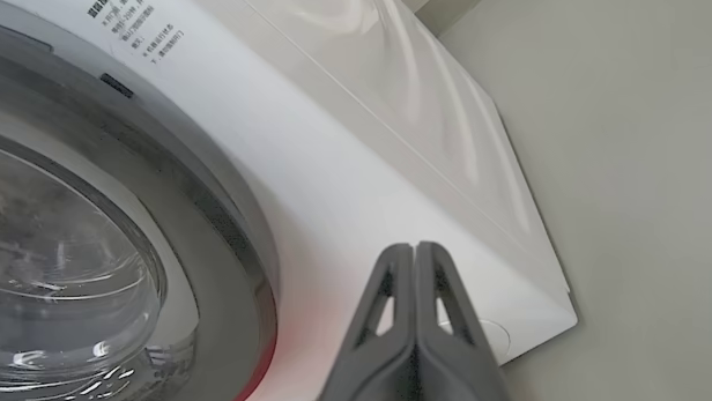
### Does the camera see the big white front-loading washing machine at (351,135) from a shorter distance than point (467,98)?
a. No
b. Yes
b.

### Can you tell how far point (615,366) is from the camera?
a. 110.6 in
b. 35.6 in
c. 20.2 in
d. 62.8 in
c.

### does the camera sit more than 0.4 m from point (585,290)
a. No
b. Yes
b.

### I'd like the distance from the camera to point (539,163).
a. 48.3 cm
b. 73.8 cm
b.

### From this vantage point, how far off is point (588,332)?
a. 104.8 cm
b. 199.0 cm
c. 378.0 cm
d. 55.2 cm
d.

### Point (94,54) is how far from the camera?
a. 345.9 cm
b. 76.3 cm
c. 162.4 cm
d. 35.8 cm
d.

